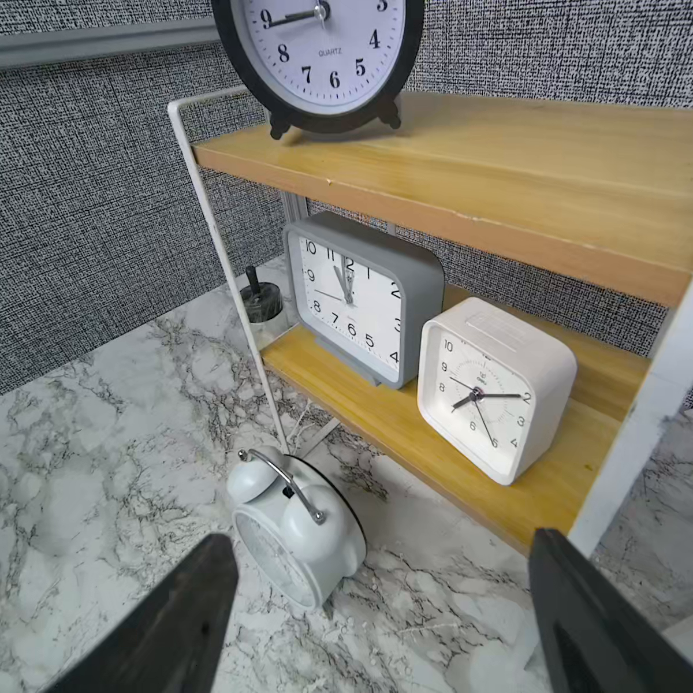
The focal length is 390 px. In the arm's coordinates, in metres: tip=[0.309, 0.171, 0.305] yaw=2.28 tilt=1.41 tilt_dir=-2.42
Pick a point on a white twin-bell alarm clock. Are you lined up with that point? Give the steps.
White twin-bell alarm clock: at (297, 523)
Where the gripper would land if lowered vertically: below the image
Error right in the image ≈ -0.073 m
Error up in the image ≈ 0.106 m
Image right, in the arm's axes = (cos(yaw), sin(yaw)) = (cos(2.28), sin(2.28)) = (-0.651, 0.759)
Image up, in the arm's axes = (-sin(yaw), cos(yaw)) = (-0.759, -0.651)
Move = error right · image right + error up · image up = -0.073 · (-0.651, 0.759) + 0.106 · (-0.759, -0.651) = (-0.033, -0.124) m
Target = tip + move = (0.309, 0.171) + (-0.033, -0.124) = (0.276, 0.047) m
Distance to move = √((-0.033)² + (-0.124)²) = 0.128 m
Lined up (within 0.02 m)? 0.128 ≥ 0.02, so no
